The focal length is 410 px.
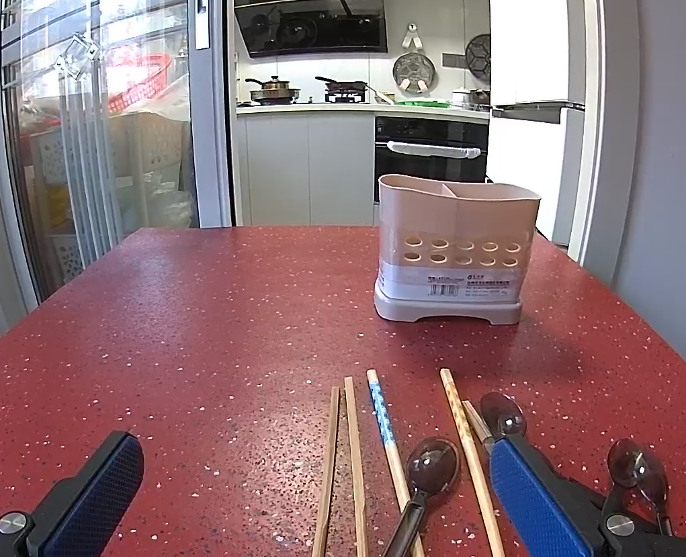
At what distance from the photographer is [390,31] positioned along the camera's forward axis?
87.62 inches

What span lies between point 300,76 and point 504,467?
2.687 meters

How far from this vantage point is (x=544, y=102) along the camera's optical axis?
777 millimetres

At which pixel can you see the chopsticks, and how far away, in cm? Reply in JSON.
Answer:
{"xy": [357, 494], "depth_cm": 21.4}

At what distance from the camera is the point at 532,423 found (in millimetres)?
268

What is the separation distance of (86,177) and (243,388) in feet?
2.495

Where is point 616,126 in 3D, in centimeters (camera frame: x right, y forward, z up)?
(42.2, 50.8, 24.2)

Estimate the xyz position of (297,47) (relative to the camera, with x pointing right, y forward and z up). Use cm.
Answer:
(-26.2, 232.3, 146.8)

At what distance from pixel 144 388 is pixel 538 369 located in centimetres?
33.3

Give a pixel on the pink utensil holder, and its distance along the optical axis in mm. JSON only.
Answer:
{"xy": [451, 253], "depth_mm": 377}

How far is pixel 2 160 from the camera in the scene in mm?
785

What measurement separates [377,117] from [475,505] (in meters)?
2.014

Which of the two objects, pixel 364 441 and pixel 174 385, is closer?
pixel 364 441

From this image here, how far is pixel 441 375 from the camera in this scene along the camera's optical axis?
1.044ft

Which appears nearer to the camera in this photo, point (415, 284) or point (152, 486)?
point (152, 486)

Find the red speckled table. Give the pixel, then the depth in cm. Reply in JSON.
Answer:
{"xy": [189, 340], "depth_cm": 36.6}

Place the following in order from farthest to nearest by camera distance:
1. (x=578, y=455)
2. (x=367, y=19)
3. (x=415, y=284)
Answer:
(x=367, y=19), (x=415, y=284), (x=578, y=455)

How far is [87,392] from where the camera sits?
0.286 m

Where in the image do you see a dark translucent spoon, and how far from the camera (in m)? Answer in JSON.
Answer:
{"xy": [404, 528], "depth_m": 0.184}

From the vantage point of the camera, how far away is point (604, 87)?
1.609 feet

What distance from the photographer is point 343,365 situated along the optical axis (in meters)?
0.336
